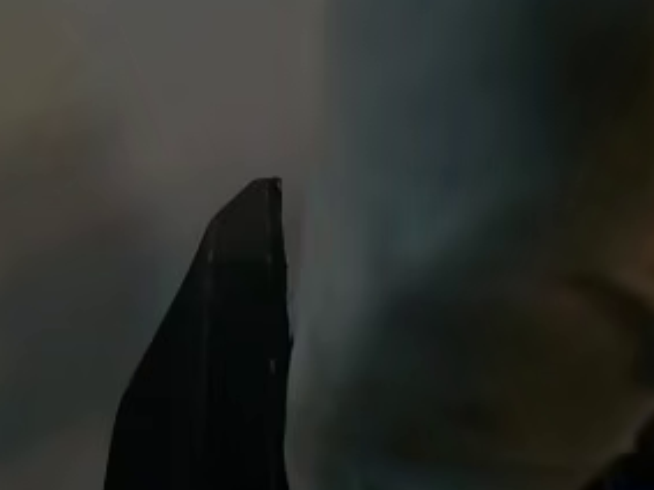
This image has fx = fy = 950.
<question>How far does the camera sit from the surface at (188, 412)?
1: 7 centimeters
2: 13 centimeters</question>
<answer>1: 7 centimeters</answer>
<question>So how far away from us is the surface at (426, 40) in this picture?
1: 1 centimeter
2: 3 centimeters
3: 5 centimeters
4: 2 centimeters</question>
<answer>3: 5 centimeters</answer>
<question>Could you estimate how far the surface at (537, 211) is from the camera?
1: 5 centimeters
2: 2 centimeters</question>
<answer>1: 5 centimeters</answer>
<question>Check whether the distance from the camera to the surface at (504, 232) is below 2.9 centimeters.
1: No
2: Yes</question>
<answer>1: No</answer>
<question>How far off is the surface at (472, 137) from whoever took this picture?
1: 23 centimeters
2: 5 centimeters
3: 2 centimeters
4: 11 centimeters</question>
<answer>2: 5 centimeters</answer>
<question>How far does the camera sit from the surface at (299, 451)?
1: 16 centimeters
2: 10 centimeters
3: 7 centimeters
4: 25 centimeters</question>
<answer>3: 7 centimeters</answer>
